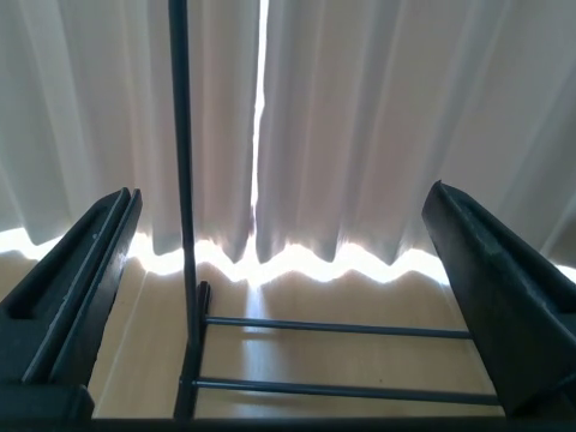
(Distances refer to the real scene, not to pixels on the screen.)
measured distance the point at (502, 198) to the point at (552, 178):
11.6 cm
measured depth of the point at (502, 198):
99.1 cm
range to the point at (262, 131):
86.3 cm
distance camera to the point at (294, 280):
106.2 cm
